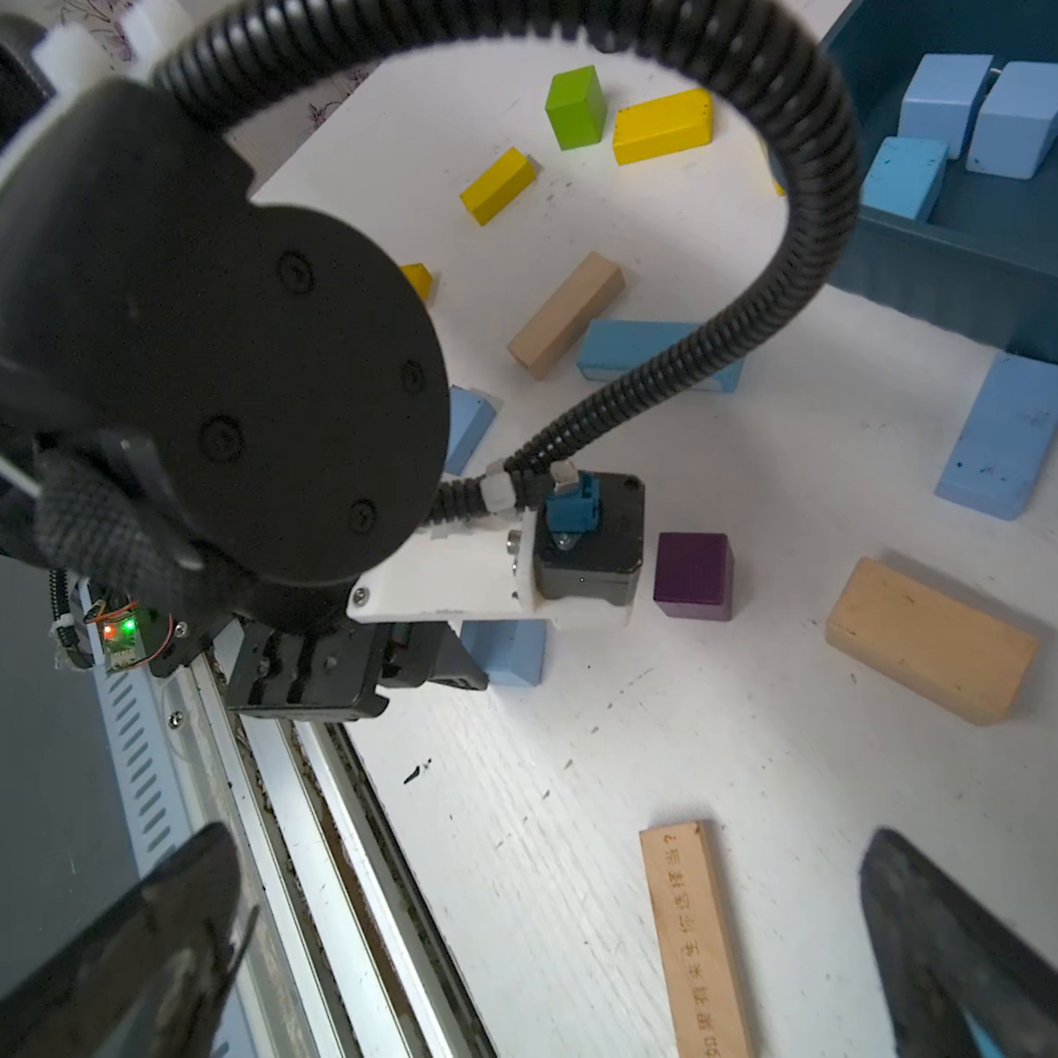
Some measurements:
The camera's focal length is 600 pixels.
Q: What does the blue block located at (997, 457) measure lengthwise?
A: It's 6 centimetres long.
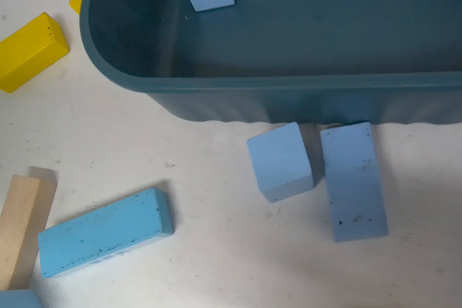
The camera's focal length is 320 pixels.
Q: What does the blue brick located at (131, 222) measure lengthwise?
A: It's 9 centimetres long.
